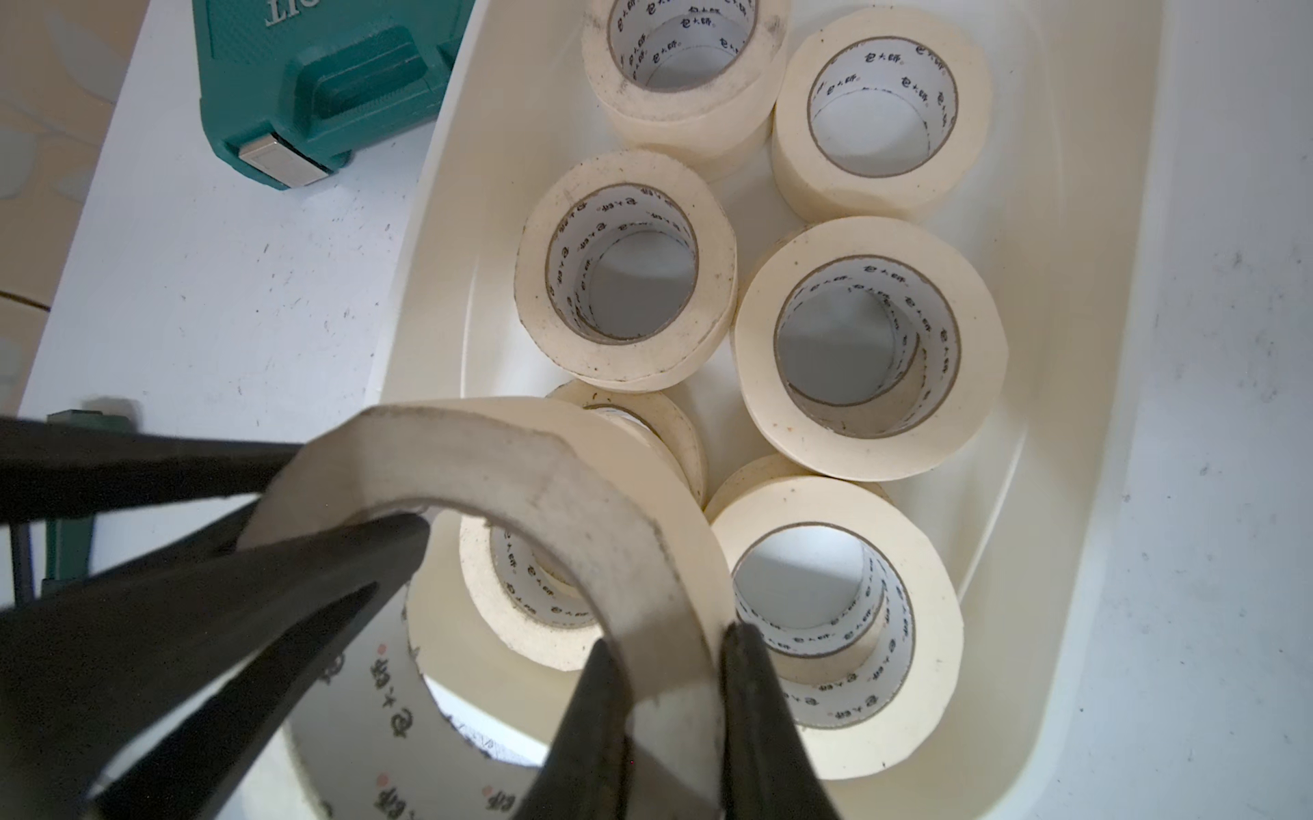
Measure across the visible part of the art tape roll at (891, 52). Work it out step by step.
True size ≈ 11.6 cm
Edges: (775, 116), (990, 109)
Size in the image = √((990 − 775)² + (116 − 109)²) = 215 px
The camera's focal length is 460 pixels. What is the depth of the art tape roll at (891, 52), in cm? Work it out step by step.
Depth = focal length × true size ÷ size in the image = 460 × 11.6 ÷ 215 = 24.8 cm
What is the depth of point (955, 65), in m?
0.26
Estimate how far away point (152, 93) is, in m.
0.40
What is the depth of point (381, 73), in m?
0.33
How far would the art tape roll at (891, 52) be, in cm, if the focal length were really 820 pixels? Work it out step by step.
Depth = focal length × true size ÷ size in the image = 820 × 11.6 ÷ 215 = 44.2 cm
